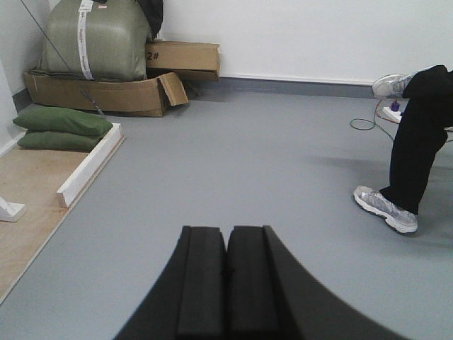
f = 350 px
Can the hand, opened 0.09 meters, get around the green sack near (x=61, y=120)? True or false?
false

